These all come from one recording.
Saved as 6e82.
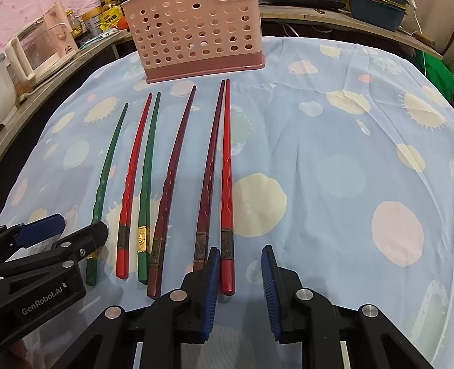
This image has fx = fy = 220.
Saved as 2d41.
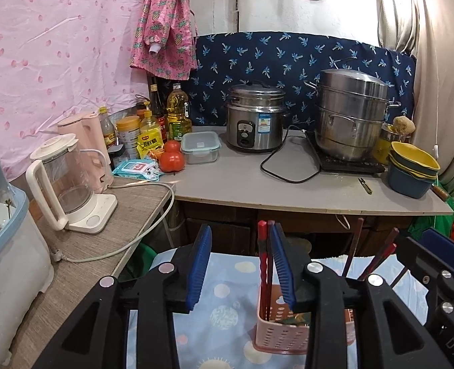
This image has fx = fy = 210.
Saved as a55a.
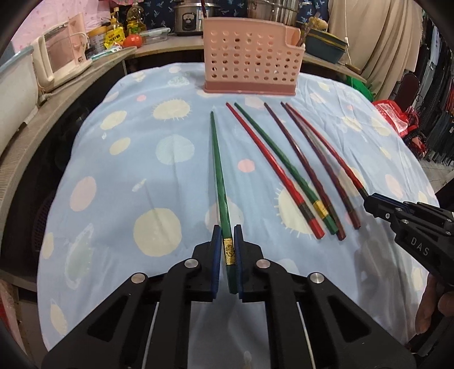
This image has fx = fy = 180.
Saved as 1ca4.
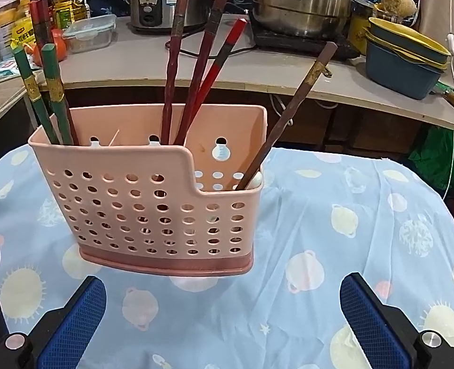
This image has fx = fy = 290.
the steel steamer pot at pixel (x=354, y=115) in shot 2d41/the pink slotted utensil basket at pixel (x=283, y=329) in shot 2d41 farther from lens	The steel steamer pot.
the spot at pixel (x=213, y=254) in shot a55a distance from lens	3.2 inches.
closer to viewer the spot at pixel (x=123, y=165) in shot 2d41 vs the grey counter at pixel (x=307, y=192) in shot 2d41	The grey counter at pixel (x=307, y=192) in shot 2d41.
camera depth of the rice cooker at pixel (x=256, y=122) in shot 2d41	29.0 inches.
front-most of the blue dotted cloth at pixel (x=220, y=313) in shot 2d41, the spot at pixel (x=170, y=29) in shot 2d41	The blue dotted cloth at pixel (x=220, y=313) in shot 2d41.
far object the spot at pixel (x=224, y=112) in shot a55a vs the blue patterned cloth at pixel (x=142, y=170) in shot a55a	The spot at pixel (x=224, y=112) in shot a55a.
